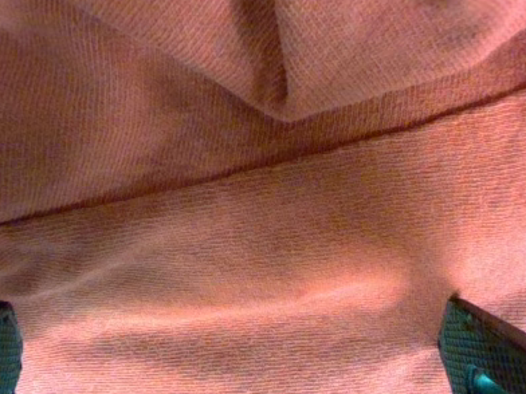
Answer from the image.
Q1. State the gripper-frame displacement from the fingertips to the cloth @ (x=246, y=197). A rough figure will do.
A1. 0 cm to the right, 3 cm up, 0 cm forward

